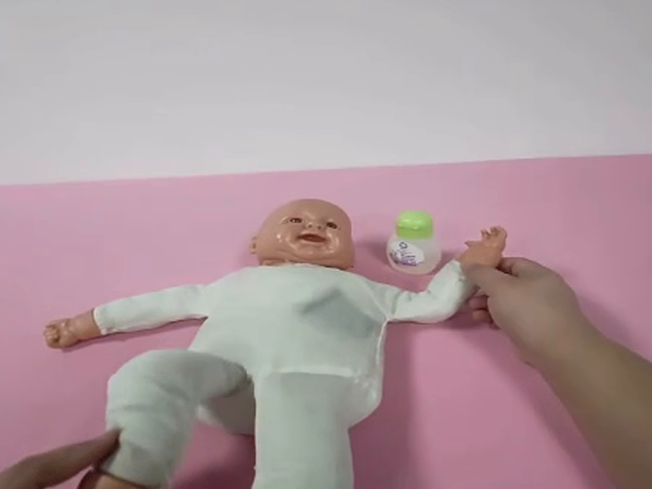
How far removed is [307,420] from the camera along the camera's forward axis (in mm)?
306

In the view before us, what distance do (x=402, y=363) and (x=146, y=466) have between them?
0.756 ft

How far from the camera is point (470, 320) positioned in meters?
0.463

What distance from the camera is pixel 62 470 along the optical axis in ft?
0.851

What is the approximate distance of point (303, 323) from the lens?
0.403m

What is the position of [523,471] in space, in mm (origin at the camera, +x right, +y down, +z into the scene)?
(131, 198, 338)

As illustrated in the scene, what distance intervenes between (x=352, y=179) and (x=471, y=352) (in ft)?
1.664

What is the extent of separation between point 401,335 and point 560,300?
14.8 cm

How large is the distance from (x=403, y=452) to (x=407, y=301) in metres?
0.165

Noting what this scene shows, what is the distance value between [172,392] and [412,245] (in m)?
0.320

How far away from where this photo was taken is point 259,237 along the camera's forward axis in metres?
0.515

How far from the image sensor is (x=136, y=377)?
0.304 meters

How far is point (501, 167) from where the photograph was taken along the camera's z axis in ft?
2.687

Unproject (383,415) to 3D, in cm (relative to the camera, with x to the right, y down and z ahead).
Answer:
(4.4, 17.4, 38.6)

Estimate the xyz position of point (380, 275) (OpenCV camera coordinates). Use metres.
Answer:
(0.064, 0.048, 0.575)

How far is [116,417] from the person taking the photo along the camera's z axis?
0.289m

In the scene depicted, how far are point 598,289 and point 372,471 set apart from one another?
0.346 meters

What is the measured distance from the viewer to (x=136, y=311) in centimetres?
48.3
